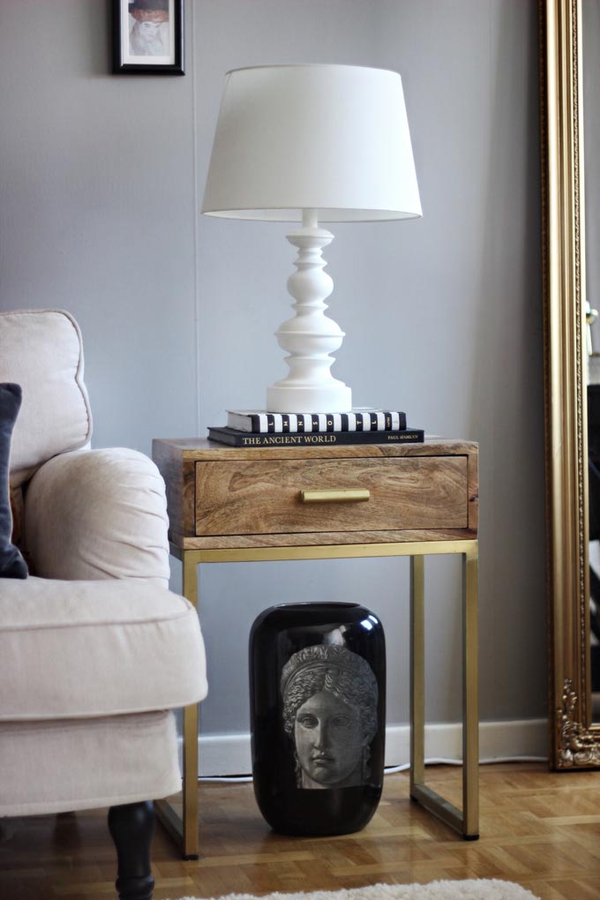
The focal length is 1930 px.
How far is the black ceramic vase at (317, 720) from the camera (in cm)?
295.1
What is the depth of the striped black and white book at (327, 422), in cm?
292.7
